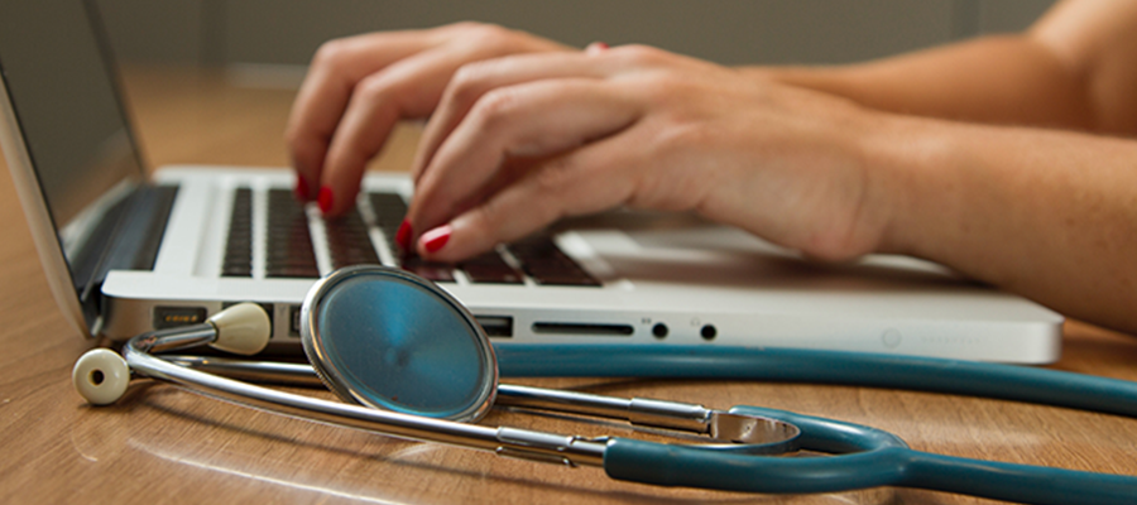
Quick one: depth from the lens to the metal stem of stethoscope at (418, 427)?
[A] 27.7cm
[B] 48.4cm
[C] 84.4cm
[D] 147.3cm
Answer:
[A]
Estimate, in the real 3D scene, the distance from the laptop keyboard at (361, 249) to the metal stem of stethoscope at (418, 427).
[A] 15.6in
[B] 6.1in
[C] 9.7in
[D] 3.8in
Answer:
[B]
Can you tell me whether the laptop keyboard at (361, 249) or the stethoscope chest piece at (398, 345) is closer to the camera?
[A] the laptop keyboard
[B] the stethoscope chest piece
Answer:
[B]
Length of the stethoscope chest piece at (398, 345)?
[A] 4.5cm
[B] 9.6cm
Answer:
[A]
